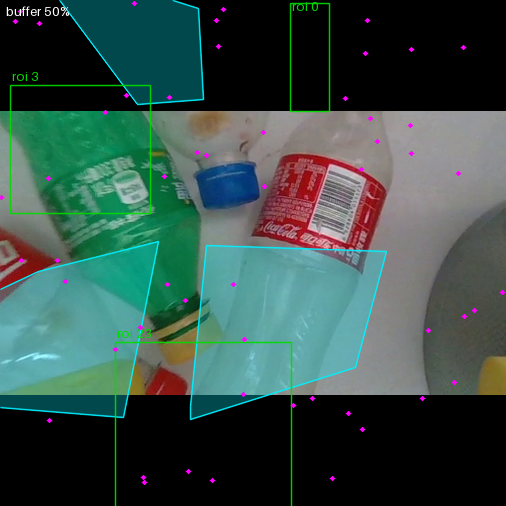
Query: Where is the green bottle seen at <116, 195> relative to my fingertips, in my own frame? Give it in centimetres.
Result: left 8.0 / up 1.7 / forward 8.2
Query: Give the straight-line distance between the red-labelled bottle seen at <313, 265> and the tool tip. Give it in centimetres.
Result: 9.1
